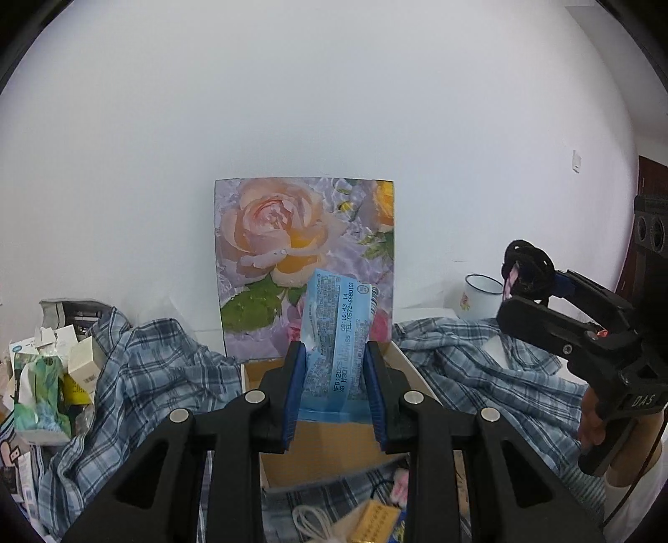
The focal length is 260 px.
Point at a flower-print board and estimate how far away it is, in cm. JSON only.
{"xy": [279, 229], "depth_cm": 38.8}
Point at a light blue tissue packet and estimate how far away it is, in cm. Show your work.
Position in the image: (339, 308)
Edges: (305, 344), (364, 348)
Size in the image = √((364 − 305)² + (348 − 344)²) = 59 px
Real size ≈ 2.7 cm
Depth = focal length × real size ÷ size in the image = 260 × 2.7 ÷ 59 = 11.9 cm
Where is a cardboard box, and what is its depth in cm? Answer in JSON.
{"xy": [325, 451], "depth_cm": 26.5}
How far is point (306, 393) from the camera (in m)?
0.11
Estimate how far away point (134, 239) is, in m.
0.36
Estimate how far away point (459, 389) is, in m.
0.35
